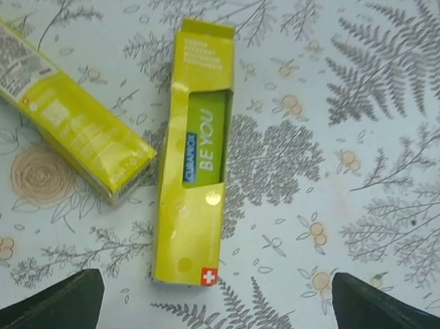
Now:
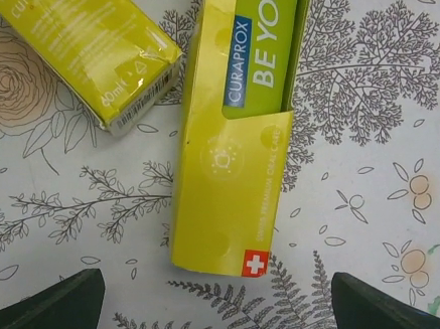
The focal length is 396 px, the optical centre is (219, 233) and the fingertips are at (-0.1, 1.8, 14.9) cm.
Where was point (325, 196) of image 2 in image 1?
[255, 240]
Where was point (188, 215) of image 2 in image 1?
[164, 247]
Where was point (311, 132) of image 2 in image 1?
[241, 199]
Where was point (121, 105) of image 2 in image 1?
[122, 182]
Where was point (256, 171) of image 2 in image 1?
[205, 218]
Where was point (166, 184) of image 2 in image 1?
[148, 236]
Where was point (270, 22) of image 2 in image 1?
[207, 134]
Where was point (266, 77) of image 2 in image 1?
[207, 165]
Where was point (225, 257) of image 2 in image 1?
[189, 273]
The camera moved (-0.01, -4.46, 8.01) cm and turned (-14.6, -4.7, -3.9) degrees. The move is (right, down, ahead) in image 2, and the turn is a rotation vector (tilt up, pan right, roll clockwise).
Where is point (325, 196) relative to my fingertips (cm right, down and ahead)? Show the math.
Same point in image 1: (255, 240)
Lens distortion: small
With the camera's turn undone = (255, 240) rotated by (14.6, 4.7, 3.9) degrees = (293, 141)
Disparity in y = 141 - 196 = -55 px
Pixels from centre = 141 - 233 = -92 px
Depth = (focal length * move down - pixels from centre * move ahead) / disparity = (396 * (-4.46) - (-92) * 8.01) / (-55) = (-1766.16 - (-736.92)) / (-55) = -1029.24 / (-55) = 18.7 cm
Right of the camera = (x - centre x) * depth / focal length = (325 - 219) * 18.7 / 396 = 5.0 cm
Down from the camera = (y - centre y) * depth / focal length = (196 - 233) * 18.7 / 396 = -1.7 cm
Offset = (right, down, depth) - fingertips = (5.0, -1.7, 18.7) - (-0.1, 1.8, 14.9) = (5.1, -3.5, 3.8) cm
If I closed now, would that point be between the fingertips? no
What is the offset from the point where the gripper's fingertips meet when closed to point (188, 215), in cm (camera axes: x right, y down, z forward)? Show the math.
Same point in image 1: (164, 247)
Lens distortion: small
With the camera's turn undone = (164, 247) rotated by (14.6, 4.7, 3.9) degrees = (199, 142)
Disparity in y = 142 - 215 = -73 px
Pixels from centre = 142 - 233 = -91 px
Depth = (focal length * move down - pixels from centre * move ahead) / disparity = (396 * (-4.46) - (-91) * 8.01) / (-73) = (-1766.16 - (-728.91)) / (-73) = -1037.25 / (-73) = 14.2 cm
Right of the camera = (x - centre x) * depth / focal length = (188 - 219) * 14.2 / 396 = -1.1 cm
Down from the camera = (y - centre y) * depth / focal length = (215 - 233) * 14.2 / 396 = -0.6 cm
Offset = (right, down, depth) - fingertips = (-1.1, -0.6, 14.2) - (-0.1, 1.8, 14.9) = (-1.0, -2.4, -0.7) cm
If I closed now, would that point be between the fingertips? no
